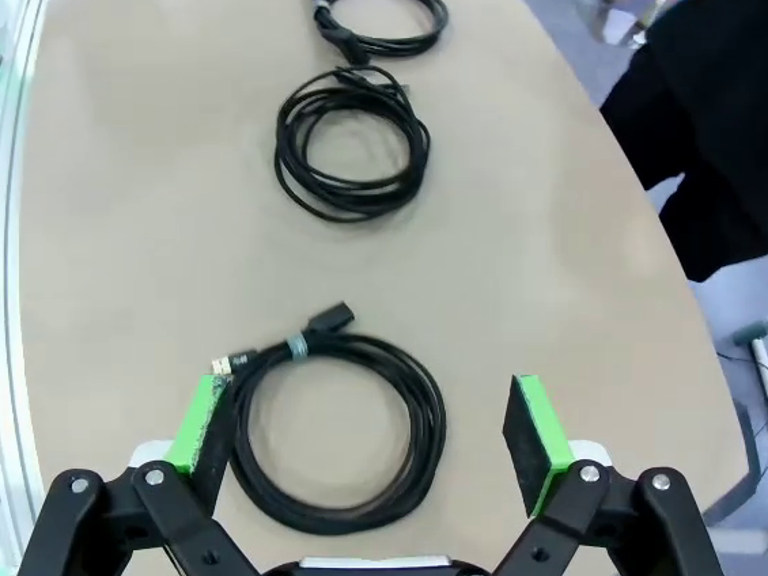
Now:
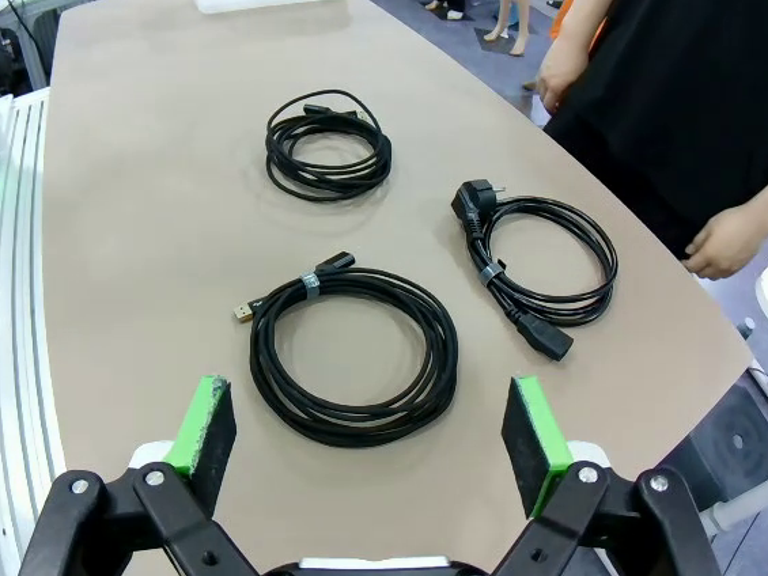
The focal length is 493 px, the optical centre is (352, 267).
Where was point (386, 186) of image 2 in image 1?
[413, 205]
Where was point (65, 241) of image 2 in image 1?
[43, 234]
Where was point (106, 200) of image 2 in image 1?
[89, 181]
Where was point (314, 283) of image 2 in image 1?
[302, 349]
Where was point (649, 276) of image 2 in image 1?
[677, 369]
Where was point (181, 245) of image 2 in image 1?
[164, 261]
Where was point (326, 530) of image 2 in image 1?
out of view
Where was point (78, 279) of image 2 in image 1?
[54, 289]
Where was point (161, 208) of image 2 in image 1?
[147, 203]
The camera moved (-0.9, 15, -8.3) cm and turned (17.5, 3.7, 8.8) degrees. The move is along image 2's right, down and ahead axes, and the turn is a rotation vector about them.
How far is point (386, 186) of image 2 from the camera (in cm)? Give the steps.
Match in image 1: (413, 205)
Lens distortion: small
Without the rotation = (413, 205) rotated by (-17.5, -3.7, -8.8) degrees = (382, 350)
Parallax in y = 350 - 186 = 164 px
Pixels from centre = 350 - 267 = 83 px
Depth = (focal length * move down - pixels from centre * move ahead) / parallax = (493 * 15 - 83 * (-8.3)) / 164 = (7395 - (-688.9)) / 164 = 8083.9 / 164 = 49.3 cm
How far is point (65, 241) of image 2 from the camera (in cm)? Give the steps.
Match in image 1: (43, 234)
Lens distortion: too large to triangulate
Depth: about 42.5 cm
